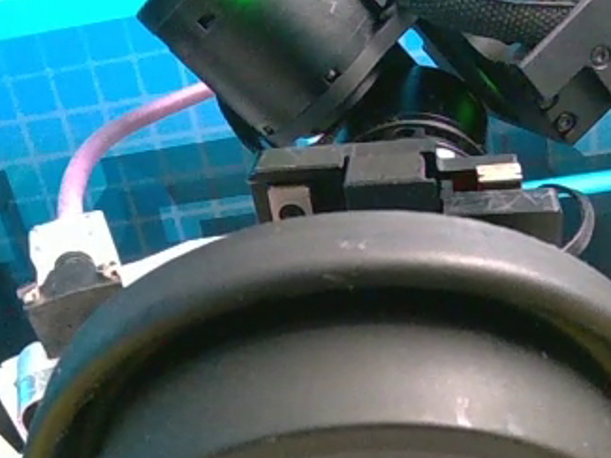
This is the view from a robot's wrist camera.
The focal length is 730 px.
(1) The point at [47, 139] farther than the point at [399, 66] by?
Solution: 0.417 m
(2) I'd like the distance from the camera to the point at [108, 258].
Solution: 0.190 m
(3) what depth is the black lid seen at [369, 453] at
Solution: 0.069 m
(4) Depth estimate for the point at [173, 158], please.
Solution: 0.656 m
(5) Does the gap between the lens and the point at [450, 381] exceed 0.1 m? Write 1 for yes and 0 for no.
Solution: 0
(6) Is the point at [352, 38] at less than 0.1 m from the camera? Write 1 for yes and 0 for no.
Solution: 0
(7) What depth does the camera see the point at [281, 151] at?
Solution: 0.168 m
